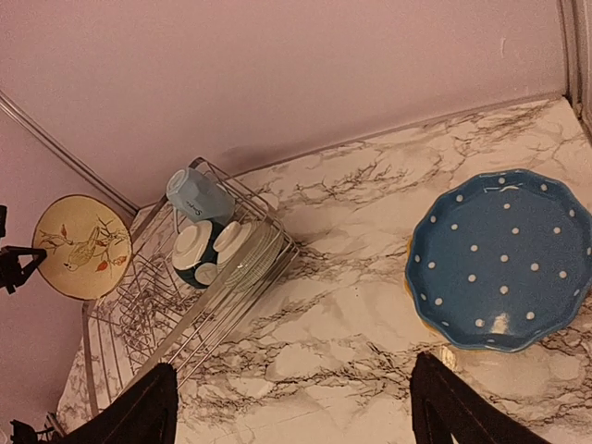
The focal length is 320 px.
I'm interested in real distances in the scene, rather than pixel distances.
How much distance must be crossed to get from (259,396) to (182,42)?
0.55m

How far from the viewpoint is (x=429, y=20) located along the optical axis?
34.2 cm

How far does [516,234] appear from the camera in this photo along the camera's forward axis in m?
0.26

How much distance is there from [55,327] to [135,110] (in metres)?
0.65

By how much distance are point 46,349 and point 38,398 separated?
6.03 inches

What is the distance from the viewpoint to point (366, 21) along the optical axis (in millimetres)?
372

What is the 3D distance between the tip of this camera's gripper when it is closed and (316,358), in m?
0.28

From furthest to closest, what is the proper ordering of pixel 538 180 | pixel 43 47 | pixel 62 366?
pixel 62 366 > pixel 43 47 > pixel 538 180

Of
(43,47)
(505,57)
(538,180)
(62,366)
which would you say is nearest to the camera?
(538,180)

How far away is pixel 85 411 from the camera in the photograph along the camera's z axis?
0.54 m

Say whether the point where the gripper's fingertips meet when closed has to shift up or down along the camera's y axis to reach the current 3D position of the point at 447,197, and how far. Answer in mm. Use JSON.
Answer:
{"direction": "up", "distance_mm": 76}

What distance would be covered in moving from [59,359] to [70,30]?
33.32 inches

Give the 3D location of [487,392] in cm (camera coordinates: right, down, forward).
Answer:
(18.1, 15.8, 22.2)

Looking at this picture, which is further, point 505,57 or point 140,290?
point 140,290

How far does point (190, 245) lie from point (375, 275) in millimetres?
273

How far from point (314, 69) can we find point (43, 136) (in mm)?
846

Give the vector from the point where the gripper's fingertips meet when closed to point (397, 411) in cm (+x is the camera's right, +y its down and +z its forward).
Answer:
(10.6, 13.6, 16.8)

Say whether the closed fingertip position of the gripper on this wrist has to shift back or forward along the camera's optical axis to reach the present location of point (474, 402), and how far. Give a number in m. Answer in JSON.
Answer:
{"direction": "back", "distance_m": 0.033}

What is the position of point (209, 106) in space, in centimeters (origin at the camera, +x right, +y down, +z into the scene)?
(-15.1, -21.6, 57.4)

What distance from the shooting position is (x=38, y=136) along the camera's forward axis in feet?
2.45

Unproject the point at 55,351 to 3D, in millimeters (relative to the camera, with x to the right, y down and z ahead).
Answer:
(-671, 381, 692)

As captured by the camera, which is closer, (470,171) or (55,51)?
(470,171)

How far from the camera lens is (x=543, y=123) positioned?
326 mm

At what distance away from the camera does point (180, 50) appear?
0.47 meters

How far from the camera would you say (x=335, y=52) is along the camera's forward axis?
426 millimetres

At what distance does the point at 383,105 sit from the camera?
0.48m

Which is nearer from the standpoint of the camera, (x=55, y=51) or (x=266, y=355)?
(x=266, y=355)
